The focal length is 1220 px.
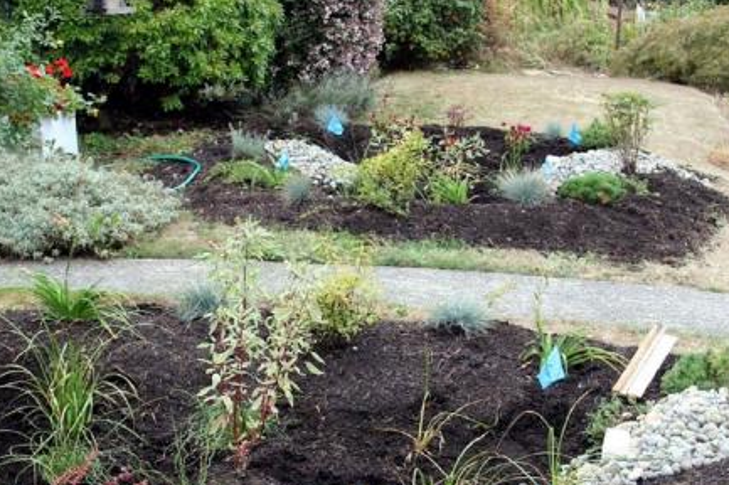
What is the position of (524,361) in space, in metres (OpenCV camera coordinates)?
(0.63, 0.47, 4.78)

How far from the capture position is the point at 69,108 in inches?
319

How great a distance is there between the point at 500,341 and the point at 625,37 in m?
13.0

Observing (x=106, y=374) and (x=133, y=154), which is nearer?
(x=106, y=374)

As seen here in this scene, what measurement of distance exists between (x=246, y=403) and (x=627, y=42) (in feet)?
43.7

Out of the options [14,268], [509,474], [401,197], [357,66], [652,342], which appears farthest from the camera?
[357,66]

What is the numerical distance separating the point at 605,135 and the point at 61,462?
6.03 m

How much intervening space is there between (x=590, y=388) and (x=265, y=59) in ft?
19.5

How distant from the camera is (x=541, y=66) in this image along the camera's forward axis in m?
15.3

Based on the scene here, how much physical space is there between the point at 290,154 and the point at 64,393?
15.0 ft

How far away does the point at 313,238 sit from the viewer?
6.63m

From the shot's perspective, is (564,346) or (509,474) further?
(564,346)

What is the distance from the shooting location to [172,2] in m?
9.29

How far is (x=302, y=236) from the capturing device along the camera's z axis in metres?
6.69

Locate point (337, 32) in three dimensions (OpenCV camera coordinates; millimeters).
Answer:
(-244, -1894, 11129)

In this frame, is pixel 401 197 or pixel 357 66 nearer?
pixel 401 197

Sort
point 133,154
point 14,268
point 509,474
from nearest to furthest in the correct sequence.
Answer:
point 509,474 → point 14,268 → point 133,154

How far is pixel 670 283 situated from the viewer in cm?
637

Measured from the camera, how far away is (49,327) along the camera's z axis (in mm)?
4833

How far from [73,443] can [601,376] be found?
2012 millimetres

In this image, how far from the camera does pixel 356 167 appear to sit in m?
7.78

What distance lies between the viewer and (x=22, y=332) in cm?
473

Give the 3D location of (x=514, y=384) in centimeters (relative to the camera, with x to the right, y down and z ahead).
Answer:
(56, 54, 456)
